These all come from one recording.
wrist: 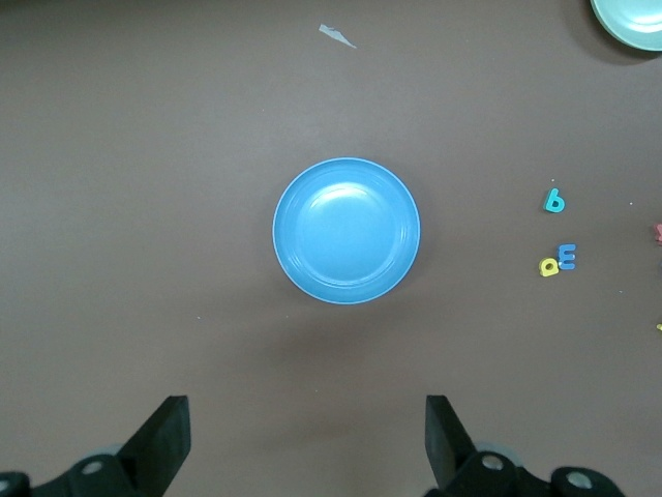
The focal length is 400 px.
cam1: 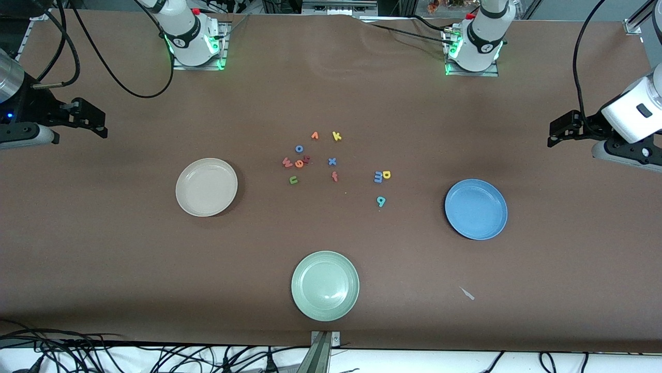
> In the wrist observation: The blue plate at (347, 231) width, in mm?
The blue plate at (347, 231): about 198 millimetres.
